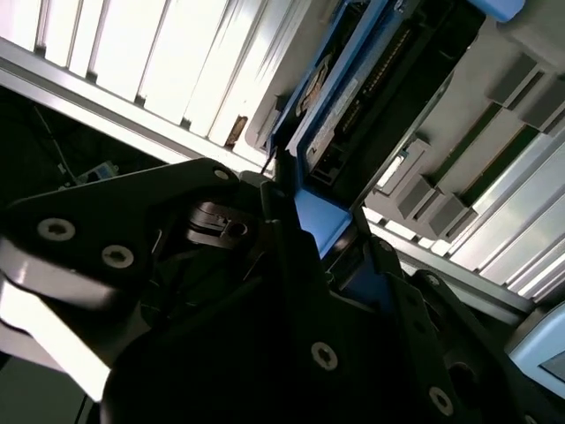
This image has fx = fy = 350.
Is point (549, 62) located more distant from the camera compared to point (141, 60)? Return a boolean. -> False
Out of point (384, 92) and point (515, 403), which one is the farther away? Use a full sentence. -> Between point (384, 92) and point (515, 403), the object deeper in the scene is point (384, 92).
quick q: point (43, 148) farther from cam than point (306, 293)? Return a boolean. -> True
how far away is point (494, 62) from the camera in this shot
(in centimetres) Use a full sentence. -> The picture puts point (494, 62) at a depth of 25.2 cm.
